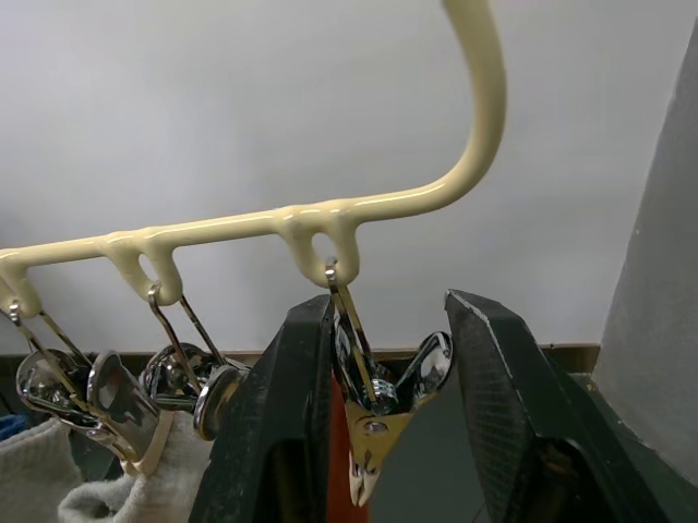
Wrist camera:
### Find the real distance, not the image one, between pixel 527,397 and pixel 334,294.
Somewhere around 5.1 centimetres.

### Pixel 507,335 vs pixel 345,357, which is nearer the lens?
Should be pixel 507,335.

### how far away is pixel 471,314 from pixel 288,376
Around 3.8 centimetres, point to point.

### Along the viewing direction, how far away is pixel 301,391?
6.6 centimetres.

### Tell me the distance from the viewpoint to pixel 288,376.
Somewhere near 6.9 centimetres.

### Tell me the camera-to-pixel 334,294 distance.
10.3 centimetres or so.

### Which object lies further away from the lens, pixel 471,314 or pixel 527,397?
Pixel 471,314, it's more distant.

